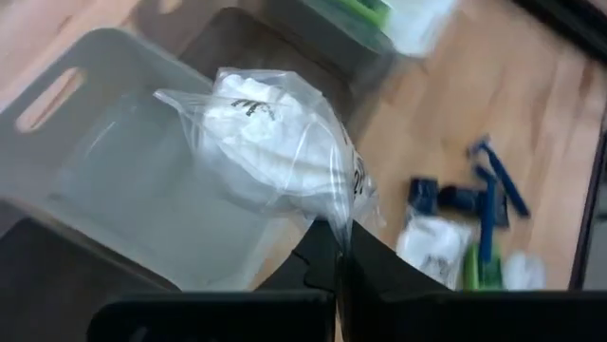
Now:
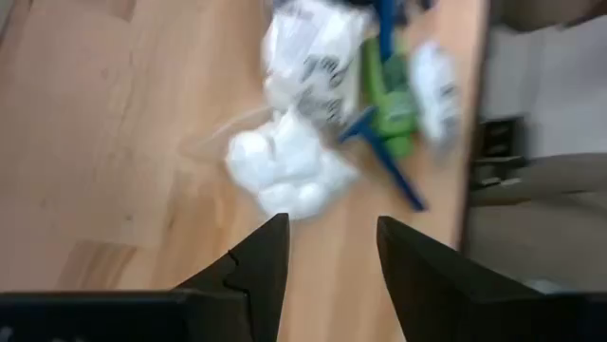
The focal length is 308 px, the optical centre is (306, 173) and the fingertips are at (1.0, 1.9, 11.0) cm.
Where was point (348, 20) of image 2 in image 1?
[459, 232]
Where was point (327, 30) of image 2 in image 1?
[442, 239]
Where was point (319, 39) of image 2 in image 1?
[436, 244]
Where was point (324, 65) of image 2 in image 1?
[437, 260]
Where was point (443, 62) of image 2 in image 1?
[533, 273]
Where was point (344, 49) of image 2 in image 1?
[453, 252]
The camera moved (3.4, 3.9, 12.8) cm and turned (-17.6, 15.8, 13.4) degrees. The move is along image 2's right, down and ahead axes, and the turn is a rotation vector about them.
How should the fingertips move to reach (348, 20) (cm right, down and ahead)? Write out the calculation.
Same point in image 1: (459, 232)
Lens distortion: small
Corrected for the turn = (459, 232) rotated by (17.6, -15.8, -13.4) degrees = (362, 111)
Disparity in y = 111 − 20 = 91 px
Pixels from centre = 111 − 173 = -62 px
Depth = (focal length × move down − pixels from centre × move ahead) ÷ disparity = (308 × 3.9 − (-62) × 12.8) ÷ 91 = (1201.2 − (-793.6)) ÷ 91 = 1994.8 ÷ 91 = 21.9 cm
Right of the camera = (x − centre x) × depth ÷ focal length = (348 − 306) × 21.9 ÷ 308 = 3.0 cm
Down from the camera = (y − centre y) × depth ÷ focal length = (20 − 173) × 21.9 ÷ 308 = -10.9 cm
From the fingertips = (right, down, depth) − fingertips = (3.0, -10.9, 21.9) − (1.0, 1.9, 11.0) = (2.0, -12.8, 10.9) cm
If I closed now, would that point be between the fingertips? no
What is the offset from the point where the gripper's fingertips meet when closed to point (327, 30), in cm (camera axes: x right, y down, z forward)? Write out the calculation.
Same point in image 1: (442, 239)
Lens distortion: small
Corrected for the turn = (442, 239) rotated by (17.6, -15.8, -13.4) degrees = (349, 121)
Disparity in y = 121 − 30 = 91 px
Pixels from centre = 121 − 173 = -52 px
Depth = (focal length × move down − pixels from centre × move ahead) ÷ disparity = (308 × 3.9 − (-52) × 12.8) ÷ 91 = (1201.2 − (-665.6)) ÷ 91 = 1866.8 ÷ 91 = 20.5 cm
Right of the camera = (x − centre x) × depth ÷ focal length = (327 − 306) × 20.5 ÷ 308 = 1.4 cm
Down from the camera = (y − centre y) × depth ÷ focal length = (30 − 173) × 20.5 ÷ 308 = -9.5 cm
From the fingertips = (right, down, depth) − fingertips = (1.4, -9.5, 20.5) − (1.0, 1.9, 11.0) = (0.4, -11.4, 9.5) cm
If I closed now, would that point be between the fingertips? no
